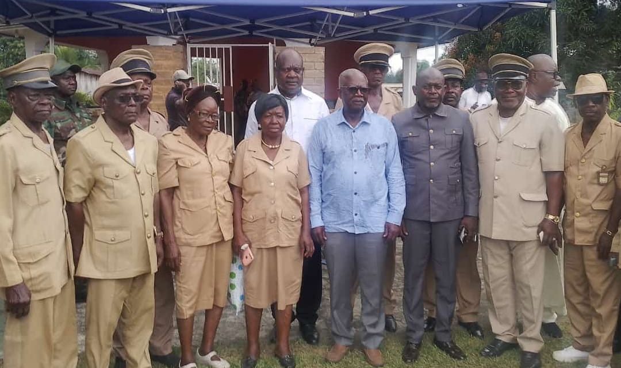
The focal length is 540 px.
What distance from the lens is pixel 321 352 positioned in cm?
407

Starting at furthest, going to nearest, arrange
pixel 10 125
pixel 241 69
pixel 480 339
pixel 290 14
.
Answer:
1. pixel 241 69
2. pixel 290 14
3. pixel 480 339
4. pixel 10 125

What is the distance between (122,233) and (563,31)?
1459 cm

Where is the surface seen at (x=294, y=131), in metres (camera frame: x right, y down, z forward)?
(-0.12, -0.40, 4.21)

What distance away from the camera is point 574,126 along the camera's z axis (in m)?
3.73

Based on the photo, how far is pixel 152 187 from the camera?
3.23 m

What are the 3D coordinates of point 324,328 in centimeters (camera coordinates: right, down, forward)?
(11, 121, 455)

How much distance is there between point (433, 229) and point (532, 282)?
768mm

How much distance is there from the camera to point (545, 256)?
167 inches

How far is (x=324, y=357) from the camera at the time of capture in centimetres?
396

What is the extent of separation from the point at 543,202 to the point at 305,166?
1.63 meters

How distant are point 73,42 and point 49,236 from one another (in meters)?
9.41

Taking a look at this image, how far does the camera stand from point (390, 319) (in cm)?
449

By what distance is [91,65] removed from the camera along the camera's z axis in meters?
25.7

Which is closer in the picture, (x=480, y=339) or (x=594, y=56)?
(x=480, y=339)

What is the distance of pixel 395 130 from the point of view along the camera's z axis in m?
3.93

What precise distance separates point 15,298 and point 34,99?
3.34 ft

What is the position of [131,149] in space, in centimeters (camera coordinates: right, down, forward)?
(-105, -20, 318)

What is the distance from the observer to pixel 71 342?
3.18 m

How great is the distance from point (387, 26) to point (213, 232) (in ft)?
21.8

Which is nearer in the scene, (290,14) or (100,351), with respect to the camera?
(100,351)

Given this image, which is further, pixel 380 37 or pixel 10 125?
pixel 380 37

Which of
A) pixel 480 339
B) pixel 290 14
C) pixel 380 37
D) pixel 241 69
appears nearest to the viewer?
pixel 480 339
